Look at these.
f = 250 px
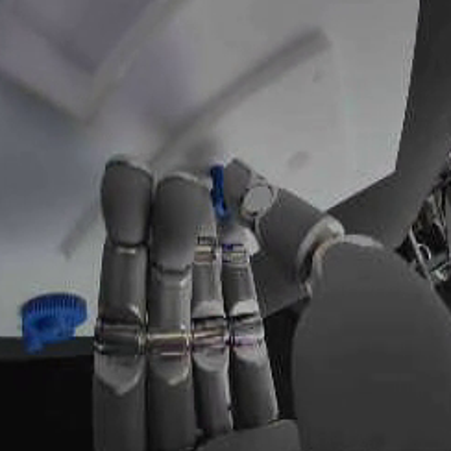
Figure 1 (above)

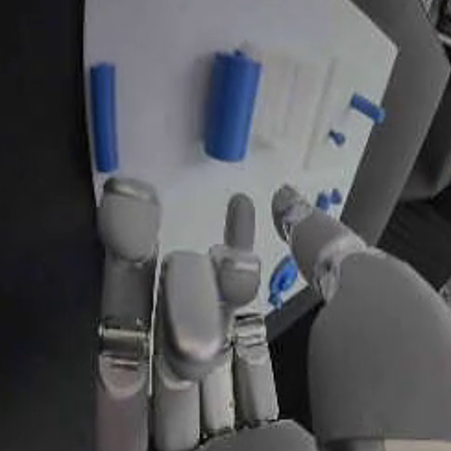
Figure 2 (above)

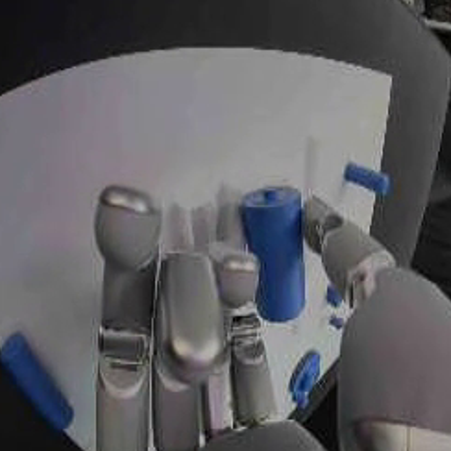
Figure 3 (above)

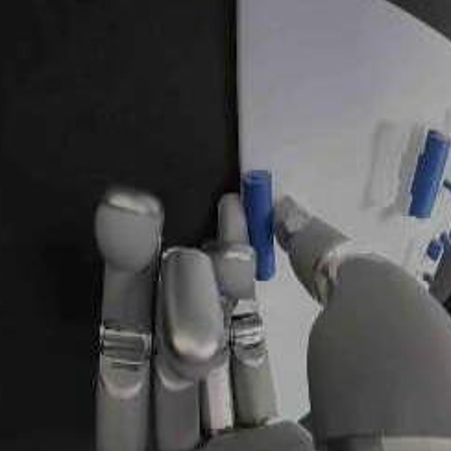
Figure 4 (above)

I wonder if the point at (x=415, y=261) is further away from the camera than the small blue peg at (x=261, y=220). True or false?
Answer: true
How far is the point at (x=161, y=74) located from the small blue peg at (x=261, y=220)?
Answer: The estimated distance from the small blue peg at (x=261, y=220) to the point at (x=161, y=74) is 73 mm.
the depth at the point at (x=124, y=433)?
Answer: The point at (x=124, y=433) lies at roughly 70 mm from the camera.
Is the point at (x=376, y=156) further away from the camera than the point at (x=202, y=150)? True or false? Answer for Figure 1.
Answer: true
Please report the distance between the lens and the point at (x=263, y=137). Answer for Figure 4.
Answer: Measured from the camera, the point at (x=263, y=137) is 124 mm away.
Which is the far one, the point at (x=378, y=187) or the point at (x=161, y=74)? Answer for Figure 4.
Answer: Of the point at (x=378, y=187) and the point at (x=161, y=74), the one sitting further away is the point at (x=378, y=187).
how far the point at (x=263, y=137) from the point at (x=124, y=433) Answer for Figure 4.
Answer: Between the point at (x=263, y=137) and the point at (x=124, y=433), the distance is 119 mm.
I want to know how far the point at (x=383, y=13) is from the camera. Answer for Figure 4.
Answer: The image puts the point at (x=383, y=13) at a depth of 119 mm.
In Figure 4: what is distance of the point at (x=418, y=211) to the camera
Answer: The point at (x=418, y=211) lies at roughly 168 mm from the camera.
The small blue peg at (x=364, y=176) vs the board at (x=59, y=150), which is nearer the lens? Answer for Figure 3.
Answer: When the small blue peg at (x=364, y=176) and the board at (x=59, y=150) are compared by distance to the camera, the closer is the board.
